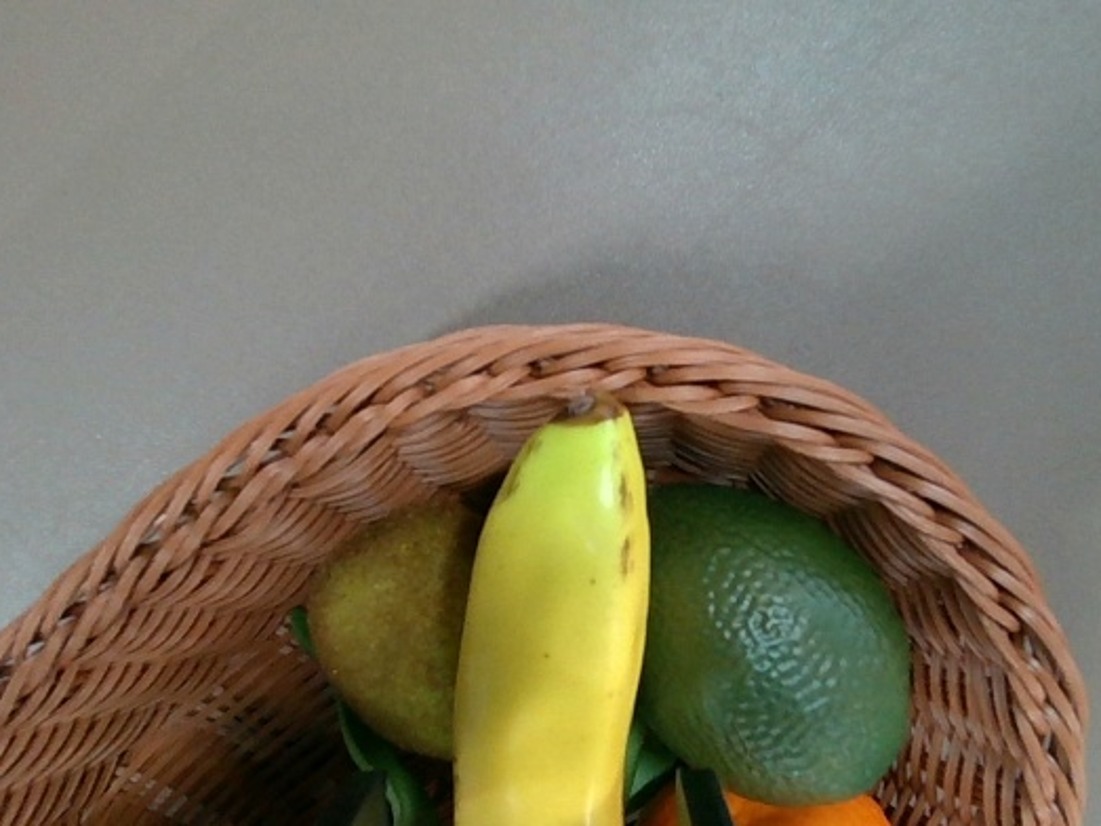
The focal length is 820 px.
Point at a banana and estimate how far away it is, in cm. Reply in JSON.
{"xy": [558, 599], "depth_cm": 15.2}
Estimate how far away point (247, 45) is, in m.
0.212
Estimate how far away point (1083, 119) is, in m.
0.218
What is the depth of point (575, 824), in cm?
15.7
